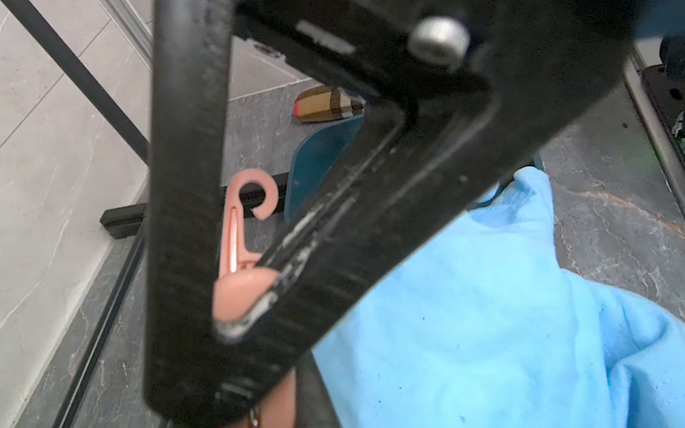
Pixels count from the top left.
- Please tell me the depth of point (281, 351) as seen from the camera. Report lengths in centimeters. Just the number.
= 6.7
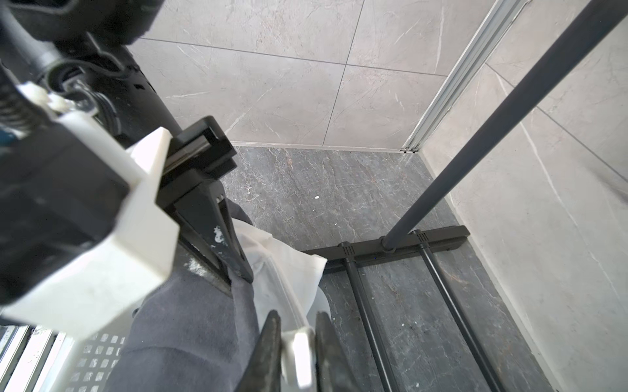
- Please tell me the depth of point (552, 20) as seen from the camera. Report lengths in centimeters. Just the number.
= 37.3
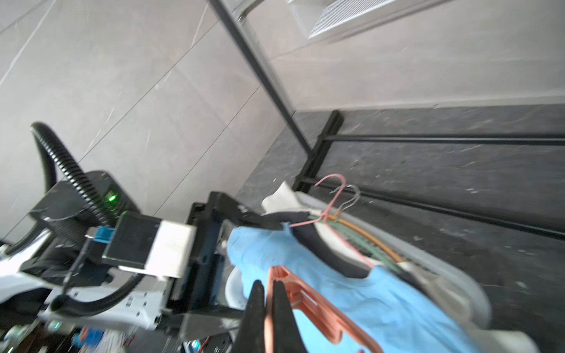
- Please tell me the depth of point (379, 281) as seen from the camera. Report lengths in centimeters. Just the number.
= 24.6
